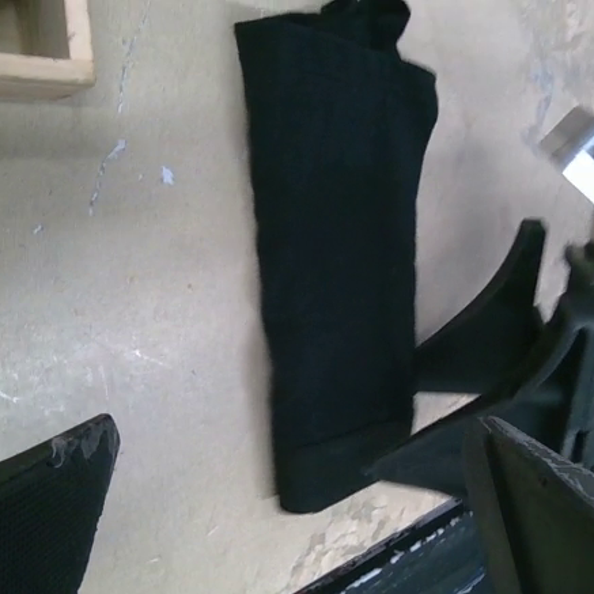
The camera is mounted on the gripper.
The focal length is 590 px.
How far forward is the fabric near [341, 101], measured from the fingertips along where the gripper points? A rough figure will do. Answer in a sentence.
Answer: To be level with the fabric near [341, 101], the gripper must still advance 17 cm.
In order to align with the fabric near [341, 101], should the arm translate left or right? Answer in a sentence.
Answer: To center on the fabric near [341, 101], the arm must translate right.
